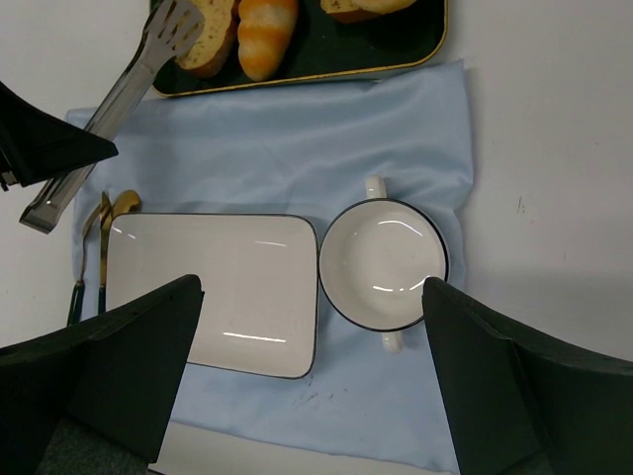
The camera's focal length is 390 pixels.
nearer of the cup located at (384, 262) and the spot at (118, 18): the cup located at (384, 262)
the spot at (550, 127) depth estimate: 31.7 centimetres
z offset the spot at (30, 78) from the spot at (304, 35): 12.7 centimetres
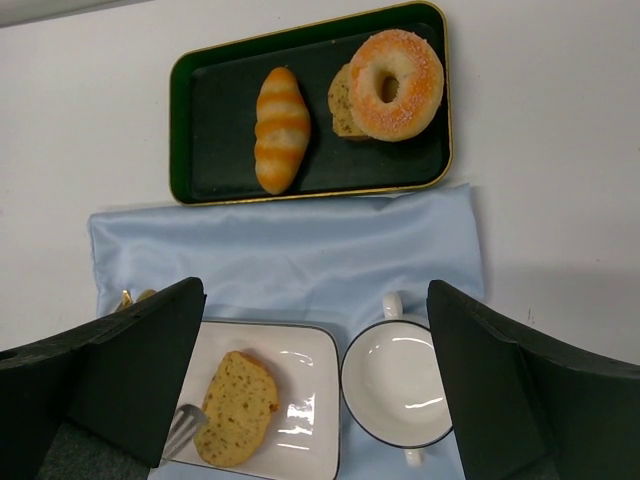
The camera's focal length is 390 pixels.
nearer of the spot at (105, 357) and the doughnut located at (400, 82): the spot at (105, 357)
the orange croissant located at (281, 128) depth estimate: 39.0 centimetres
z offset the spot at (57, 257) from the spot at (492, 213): 17.3 centimetres
